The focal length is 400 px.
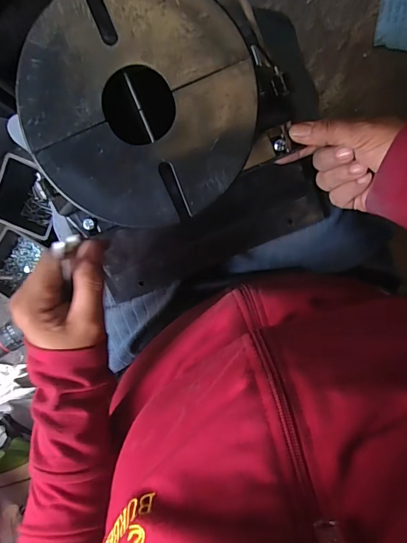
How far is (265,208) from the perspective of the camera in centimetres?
41.4

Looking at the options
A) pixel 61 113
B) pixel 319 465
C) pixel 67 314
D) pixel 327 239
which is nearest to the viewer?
pixel 319 465

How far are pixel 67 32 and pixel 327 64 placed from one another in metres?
0.796

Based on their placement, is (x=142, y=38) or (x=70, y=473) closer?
(x=142, y=38)

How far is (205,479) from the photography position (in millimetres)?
191

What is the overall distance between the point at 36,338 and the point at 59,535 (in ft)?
0.533

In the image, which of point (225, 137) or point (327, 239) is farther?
point (327, 239)

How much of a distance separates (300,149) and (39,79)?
0.234 m

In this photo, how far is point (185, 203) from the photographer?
210mm

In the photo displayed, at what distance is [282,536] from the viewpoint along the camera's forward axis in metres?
0.161

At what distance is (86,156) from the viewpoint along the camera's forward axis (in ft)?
0.677

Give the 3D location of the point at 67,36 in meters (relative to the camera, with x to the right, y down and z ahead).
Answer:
(-0.065, -0.111, 0.196)

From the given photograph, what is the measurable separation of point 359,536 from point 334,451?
0.119ft

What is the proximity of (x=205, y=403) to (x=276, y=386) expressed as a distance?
0.145 ft

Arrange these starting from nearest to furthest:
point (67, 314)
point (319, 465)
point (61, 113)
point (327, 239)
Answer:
1. point (319, 465)
2. point (61, 113)
3. point (67, 314)
4. point (327, 239)

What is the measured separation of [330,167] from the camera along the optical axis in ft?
1.124

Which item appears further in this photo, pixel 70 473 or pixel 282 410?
pixel 70 473

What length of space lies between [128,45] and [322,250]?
29.5 cm

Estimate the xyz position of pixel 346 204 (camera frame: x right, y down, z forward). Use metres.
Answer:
(0.131, -0.061, 0.363)

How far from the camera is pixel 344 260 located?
0.431m

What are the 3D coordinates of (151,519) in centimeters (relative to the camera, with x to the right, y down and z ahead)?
(-2.5, 11.9, 18.5)

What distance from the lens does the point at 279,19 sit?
0.437 m

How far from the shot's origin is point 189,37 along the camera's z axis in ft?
0.639
